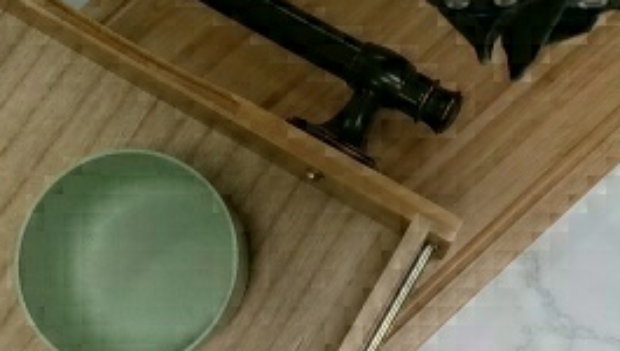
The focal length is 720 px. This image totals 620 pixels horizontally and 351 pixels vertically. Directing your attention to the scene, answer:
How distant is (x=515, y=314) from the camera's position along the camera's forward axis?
421 millimetres

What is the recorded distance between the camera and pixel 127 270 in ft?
1.386

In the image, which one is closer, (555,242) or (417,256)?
(417,256)

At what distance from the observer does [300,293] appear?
16.12 inches

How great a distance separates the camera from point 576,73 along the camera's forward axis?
0.424 metres

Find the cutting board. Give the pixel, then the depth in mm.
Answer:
(607, 101), 419 mm

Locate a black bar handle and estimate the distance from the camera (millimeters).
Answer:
(244, 1), 375 millimeters

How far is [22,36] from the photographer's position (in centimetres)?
46.4

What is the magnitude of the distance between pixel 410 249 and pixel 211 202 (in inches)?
5.63

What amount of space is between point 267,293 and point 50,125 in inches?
6.68

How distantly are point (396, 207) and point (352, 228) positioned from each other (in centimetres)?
8.8

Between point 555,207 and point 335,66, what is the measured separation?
0.156 metres

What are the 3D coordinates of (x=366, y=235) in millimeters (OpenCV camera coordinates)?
(32, 34, 406)

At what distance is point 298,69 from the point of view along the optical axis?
44.9 cm

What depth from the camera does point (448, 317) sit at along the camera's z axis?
1.346 feet

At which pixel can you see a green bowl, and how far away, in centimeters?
[129, 258], 42.3 centimeters

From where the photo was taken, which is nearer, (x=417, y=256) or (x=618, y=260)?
(x=417, y=256)

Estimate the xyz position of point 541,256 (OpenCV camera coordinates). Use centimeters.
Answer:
(13.9, 4.9, 42.5)

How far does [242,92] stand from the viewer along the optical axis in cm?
45.0
